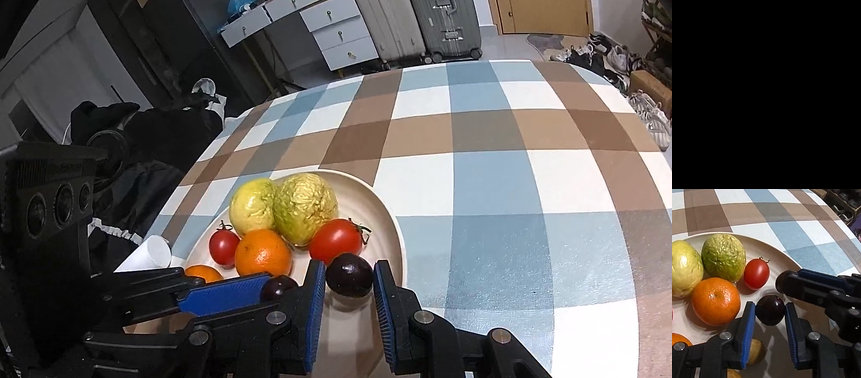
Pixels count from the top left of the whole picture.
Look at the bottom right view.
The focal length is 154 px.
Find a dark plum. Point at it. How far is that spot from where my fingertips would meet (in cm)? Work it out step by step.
Where the fingertips would meet: pixel (769, 306), depth ≈ 13.1 cm
Dark plum: pixel (770, 316), depth ≈ 11.5 cm
Forward = object depth − fingertip depth = 11.5 − 13.1 = -1.6 cm
Right of the fingertips ≈ 0.1 cm
Down from the fingertips ≈ 0.4 cm
Total distance = √(forward² + right² + down²) = √((-1.6)² + 0.1² + 0.4²) = 1.7 cm
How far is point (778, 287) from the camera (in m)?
0.149
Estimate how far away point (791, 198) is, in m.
0.345
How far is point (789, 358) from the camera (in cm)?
13.1
